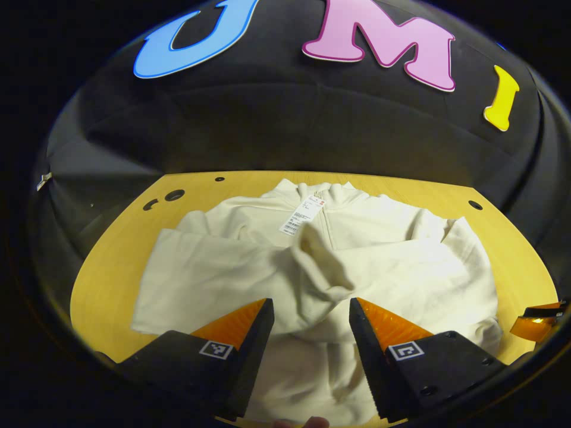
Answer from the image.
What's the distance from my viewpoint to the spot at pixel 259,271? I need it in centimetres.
21.6 centimetres
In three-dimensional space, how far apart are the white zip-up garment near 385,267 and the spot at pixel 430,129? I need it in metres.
0.407 metres
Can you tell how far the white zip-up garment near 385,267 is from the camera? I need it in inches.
8.0 inches
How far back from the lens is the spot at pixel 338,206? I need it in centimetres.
36.4 centimetres
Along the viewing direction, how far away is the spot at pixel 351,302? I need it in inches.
4.8 inches
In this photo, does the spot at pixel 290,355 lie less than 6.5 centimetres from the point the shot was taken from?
No
